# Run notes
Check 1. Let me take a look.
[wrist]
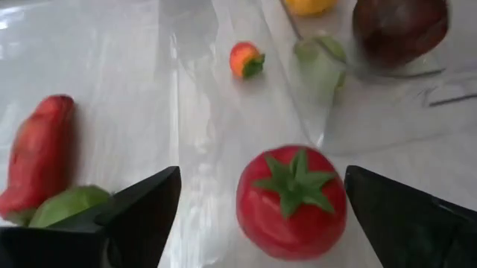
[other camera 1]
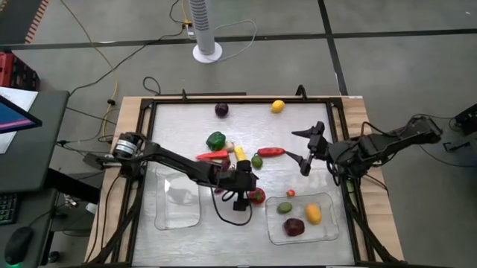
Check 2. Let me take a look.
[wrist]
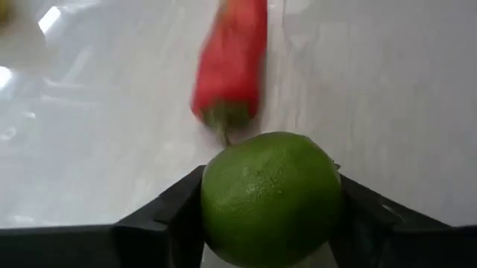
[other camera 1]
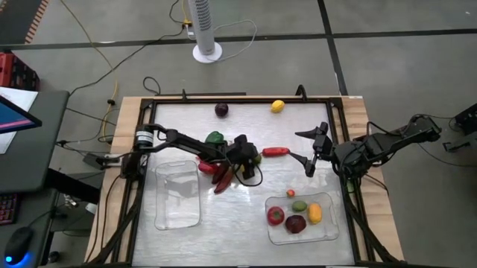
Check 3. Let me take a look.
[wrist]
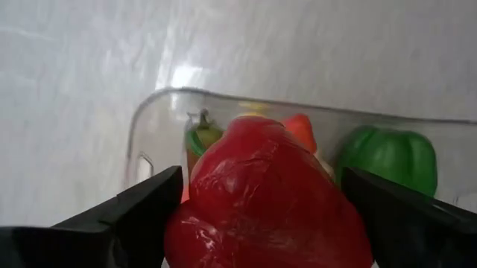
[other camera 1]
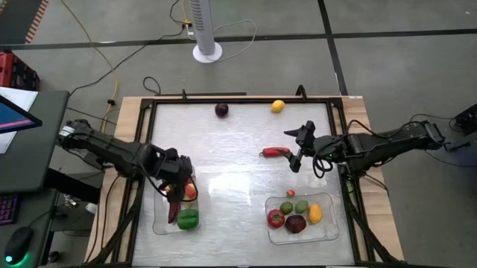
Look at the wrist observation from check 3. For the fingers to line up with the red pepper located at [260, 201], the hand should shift 0.4cm to the left.
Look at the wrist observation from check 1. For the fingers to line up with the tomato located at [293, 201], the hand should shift 1.5cm to the right.
